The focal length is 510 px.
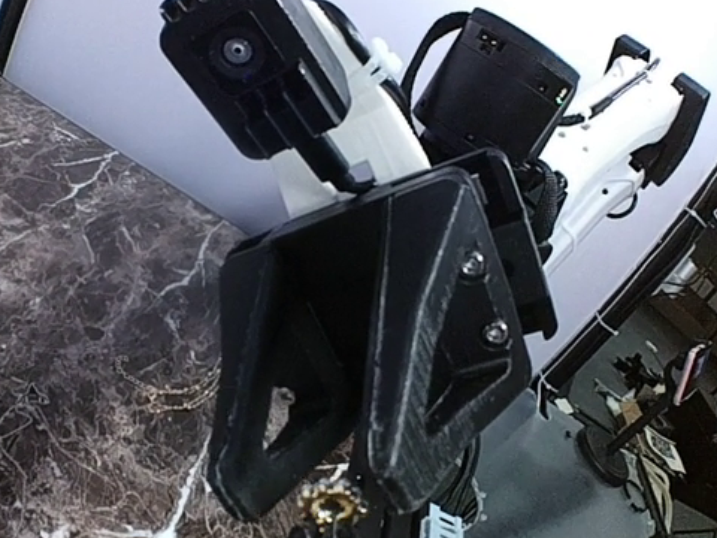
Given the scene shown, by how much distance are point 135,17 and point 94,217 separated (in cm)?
33.1

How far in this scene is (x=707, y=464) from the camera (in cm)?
248.9

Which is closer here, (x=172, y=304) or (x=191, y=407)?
(x=191, y=407)

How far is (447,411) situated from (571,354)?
66.8cm

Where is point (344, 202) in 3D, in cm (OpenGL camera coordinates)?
(-0.4, 2.1, -16.0)

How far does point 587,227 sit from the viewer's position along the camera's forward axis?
0.425 m

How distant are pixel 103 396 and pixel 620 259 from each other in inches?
25.50

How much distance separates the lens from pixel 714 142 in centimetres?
57.4

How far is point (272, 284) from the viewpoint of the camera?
14.4 centimetres

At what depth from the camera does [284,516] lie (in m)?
0.344

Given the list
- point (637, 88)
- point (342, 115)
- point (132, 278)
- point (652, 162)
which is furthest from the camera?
point (132, 278)

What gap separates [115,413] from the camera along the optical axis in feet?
1.074

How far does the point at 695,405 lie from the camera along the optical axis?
2.871 meters

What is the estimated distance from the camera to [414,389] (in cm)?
9.5

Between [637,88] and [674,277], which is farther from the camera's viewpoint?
[674,277]

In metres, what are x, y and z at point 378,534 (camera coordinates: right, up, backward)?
(0.020, -0.212, -0.375)

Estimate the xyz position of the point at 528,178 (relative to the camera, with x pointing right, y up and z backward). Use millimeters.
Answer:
(84, 44, -241)

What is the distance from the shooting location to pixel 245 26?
0.393 feet

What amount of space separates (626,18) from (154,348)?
2.148 feet

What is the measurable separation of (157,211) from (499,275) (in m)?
0.505

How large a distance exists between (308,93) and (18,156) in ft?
1.673

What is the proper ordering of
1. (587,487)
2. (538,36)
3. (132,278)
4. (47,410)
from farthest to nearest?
(587,487) → (538,36) → (132,278) → (47,410)

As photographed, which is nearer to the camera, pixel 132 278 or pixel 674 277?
pixel 132 278
